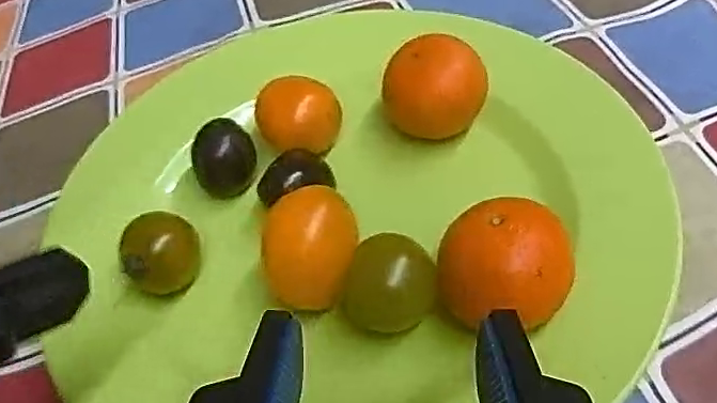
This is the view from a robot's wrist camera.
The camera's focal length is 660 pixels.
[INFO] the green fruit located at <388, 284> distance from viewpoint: 7.2 inches
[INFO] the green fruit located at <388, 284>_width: 1.0 inches
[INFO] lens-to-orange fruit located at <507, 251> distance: 6.9 inches
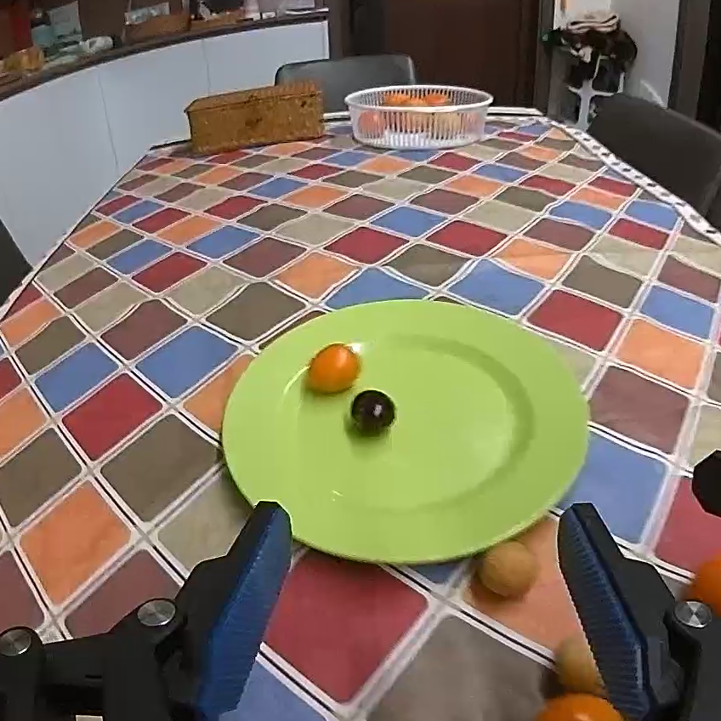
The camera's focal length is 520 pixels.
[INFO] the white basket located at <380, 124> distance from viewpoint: 31.3 inches
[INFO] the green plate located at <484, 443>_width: 8.4 inches
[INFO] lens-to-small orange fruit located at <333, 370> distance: 13.0 inches
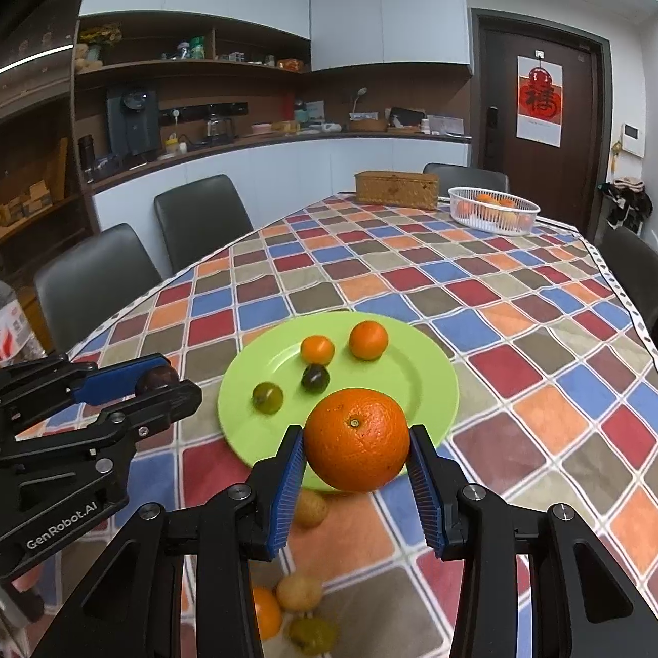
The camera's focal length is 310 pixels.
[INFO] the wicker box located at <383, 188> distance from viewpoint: 33.8 inches
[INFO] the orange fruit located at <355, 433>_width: 1.4 inches
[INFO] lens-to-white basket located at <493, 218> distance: 27.1 inches
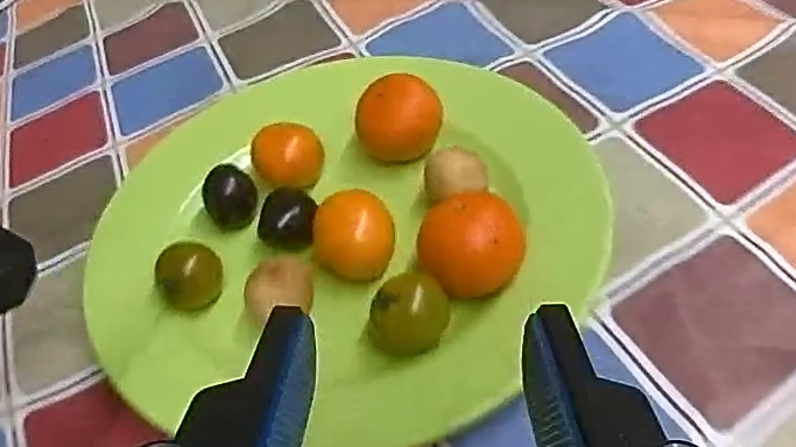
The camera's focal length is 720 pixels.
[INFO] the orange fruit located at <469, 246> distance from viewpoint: 9.8 inches
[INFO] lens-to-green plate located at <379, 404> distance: 8.8 inches
